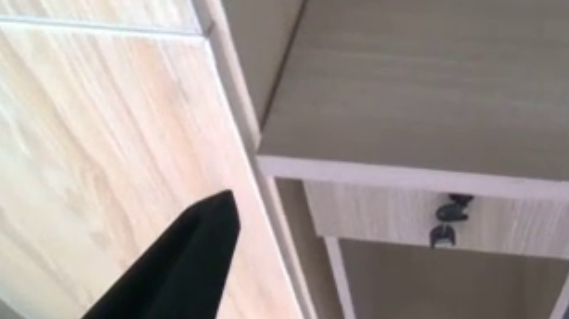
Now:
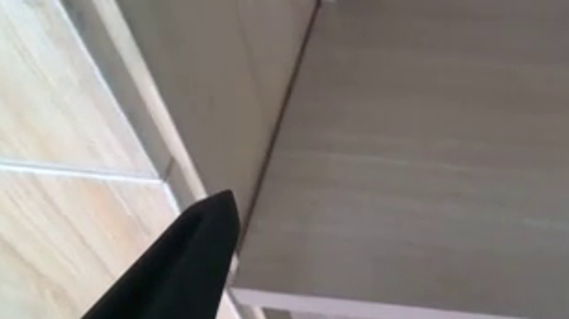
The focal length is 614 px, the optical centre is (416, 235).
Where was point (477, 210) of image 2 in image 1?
[470, 95]
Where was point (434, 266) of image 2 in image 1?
[433, 137]
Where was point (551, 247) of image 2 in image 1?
[535, 123]
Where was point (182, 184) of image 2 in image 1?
[220, 47]
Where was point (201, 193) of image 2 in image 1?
[233, 59]
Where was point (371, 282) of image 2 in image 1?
[378, 150]
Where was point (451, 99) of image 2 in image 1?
[447, 9]
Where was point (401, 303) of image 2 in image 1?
[404, 165]
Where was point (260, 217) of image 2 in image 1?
[281, 101]
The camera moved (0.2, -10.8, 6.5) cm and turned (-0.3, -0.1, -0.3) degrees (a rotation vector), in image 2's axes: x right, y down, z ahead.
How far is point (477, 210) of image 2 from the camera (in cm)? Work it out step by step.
In image 1: (470, 95)
Lens distortion: small
Without the rotation = (470, 95) rotated by (0.3, 0.1, 0.3) degrees = (472, 92)
Parallax in y = 92 - 210 = -118 px
Pixels from centre = 92 - 235 = -143 px
Depth = (focal length * move down - pixels from centre * move ahead) / parallax = (614 * (-10.8) - (-143) * 6.5) / (-118) = (-6631.2 - (-929.5)) / (-118) = -5701.7 / (-118) = 48.3 cm
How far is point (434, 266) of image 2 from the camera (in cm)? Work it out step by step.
In image 1: (433, 137)
Lens distortion: small
Without the rotation = (433, 137) rotated by (0.3, 0.1, 0.3) degrees = (435, 134)
Parallax in y = 134 - 266 = -132 px
Pixels from centre = 134 - 235 = -101 px
Depth = (focal length * move down - pixels from centre * move ahead) / parallax = (614 * (-10.8) - (-101) * 6.5) / (-132) = (-6631.2 - (-656.5)) / (-132) = -5974.7 / (-132) = 45.3 cm
